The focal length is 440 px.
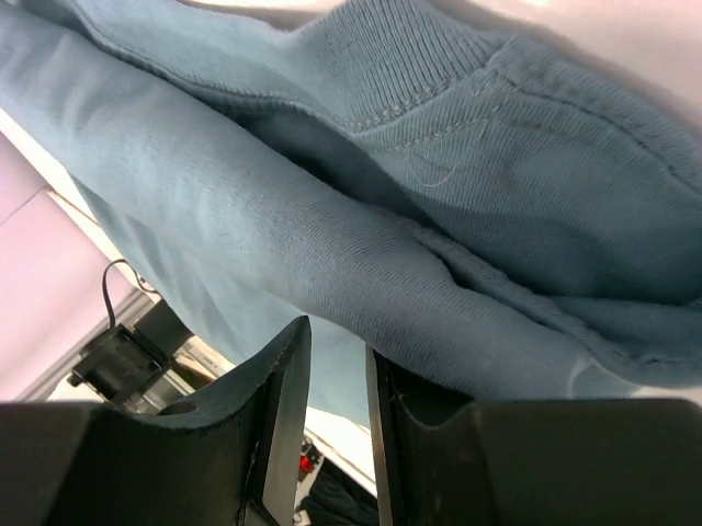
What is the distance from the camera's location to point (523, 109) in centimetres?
6.9

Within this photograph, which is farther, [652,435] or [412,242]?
[412,242]

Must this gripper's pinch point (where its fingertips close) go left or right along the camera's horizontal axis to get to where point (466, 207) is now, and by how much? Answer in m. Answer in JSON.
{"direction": "right", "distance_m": 0.029}

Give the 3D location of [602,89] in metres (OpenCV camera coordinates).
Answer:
(0.037, -0.026, 0.063)

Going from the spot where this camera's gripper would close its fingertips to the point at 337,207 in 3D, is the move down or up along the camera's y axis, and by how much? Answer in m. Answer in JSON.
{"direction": "up", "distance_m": 0.033}

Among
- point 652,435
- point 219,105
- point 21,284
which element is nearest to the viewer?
point 652,435

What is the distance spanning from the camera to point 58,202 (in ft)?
2.150

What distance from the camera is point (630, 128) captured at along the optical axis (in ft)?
0.210

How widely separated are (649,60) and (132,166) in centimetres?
12.5

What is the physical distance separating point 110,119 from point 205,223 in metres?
0.049

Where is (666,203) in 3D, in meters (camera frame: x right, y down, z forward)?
(0.050, -0.010, 0.068)

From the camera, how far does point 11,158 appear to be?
1.911ft

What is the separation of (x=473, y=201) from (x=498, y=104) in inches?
0.86

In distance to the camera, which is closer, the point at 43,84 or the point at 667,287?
the point at 667,287

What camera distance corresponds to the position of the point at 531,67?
0.066m

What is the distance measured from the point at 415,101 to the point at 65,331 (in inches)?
36.60

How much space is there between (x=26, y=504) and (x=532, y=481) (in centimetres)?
3.4

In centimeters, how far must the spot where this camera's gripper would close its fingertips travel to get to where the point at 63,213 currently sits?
70.9

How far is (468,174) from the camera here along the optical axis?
8.3 cm

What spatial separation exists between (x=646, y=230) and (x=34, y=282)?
2.809 feet

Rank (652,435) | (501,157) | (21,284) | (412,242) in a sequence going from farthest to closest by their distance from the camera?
(21,284)
(412,242)
(501,157)
(652,435)

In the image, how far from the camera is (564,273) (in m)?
0.090

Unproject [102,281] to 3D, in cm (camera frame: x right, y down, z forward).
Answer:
(-47.5, 2.8, 81.6)

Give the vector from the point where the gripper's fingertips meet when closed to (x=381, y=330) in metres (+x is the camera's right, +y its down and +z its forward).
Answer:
(0.011, -0.006, -0.056)

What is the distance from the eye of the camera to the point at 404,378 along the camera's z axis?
88 millimetres

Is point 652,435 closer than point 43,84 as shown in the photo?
Yes

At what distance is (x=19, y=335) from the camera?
0.734 m
